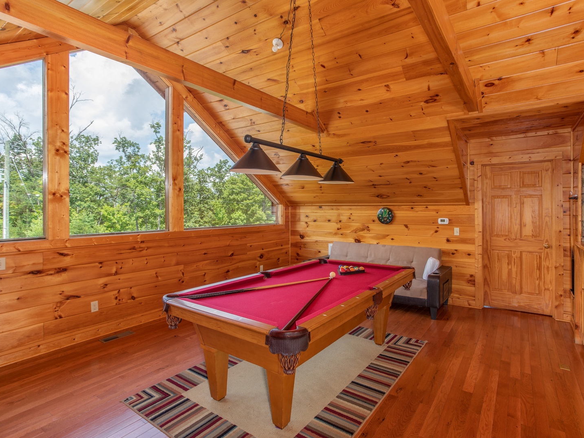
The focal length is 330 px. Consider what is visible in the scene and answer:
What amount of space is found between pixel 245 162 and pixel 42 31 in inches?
54.6

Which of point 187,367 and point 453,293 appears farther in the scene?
point 453,293

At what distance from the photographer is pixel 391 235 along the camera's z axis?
5.30 m

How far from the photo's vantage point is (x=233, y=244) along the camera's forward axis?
5.15 m

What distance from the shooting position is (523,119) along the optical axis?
3678mm

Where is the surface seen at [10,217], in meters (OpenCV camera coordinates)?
(-2.56, -0.01, 3.09)

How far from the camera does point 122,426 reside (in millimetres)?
2153

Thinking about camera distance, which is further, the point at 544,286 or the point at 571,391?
the point at 544,286

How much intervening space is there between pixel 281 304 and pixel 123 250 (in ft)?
7.89

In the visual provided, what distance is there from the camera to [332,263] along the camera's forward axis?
13.0ft

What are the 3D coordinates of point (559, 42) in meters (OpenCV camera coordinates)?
(2.21, -1.45, 2.64)

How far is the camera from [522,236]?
438 centimetres

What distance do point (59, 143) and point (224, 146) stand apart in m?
2.30

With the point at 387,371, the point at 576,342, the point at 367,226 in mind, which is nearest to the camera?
the point at 387,371

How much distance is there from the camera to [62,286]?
3320 mm

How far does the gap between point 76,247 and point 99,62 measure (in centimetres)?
203

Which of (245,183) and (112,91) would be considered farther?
(245,183)

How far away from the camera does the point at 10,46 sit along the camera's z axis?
9.89ft

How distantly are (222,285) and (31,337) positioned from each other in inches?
77.4

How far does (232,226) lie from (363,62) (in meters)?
3.13

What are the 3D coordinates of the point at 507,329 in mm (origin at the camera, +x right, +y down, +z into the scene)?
(2525, 1295, 3755)

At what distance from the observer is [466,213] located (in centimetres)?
466

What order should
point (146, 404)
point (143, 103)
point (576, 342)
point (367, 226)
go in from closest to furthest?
point (146, 404) < point (576, 342) < point (143, 103) < point (367, 226)
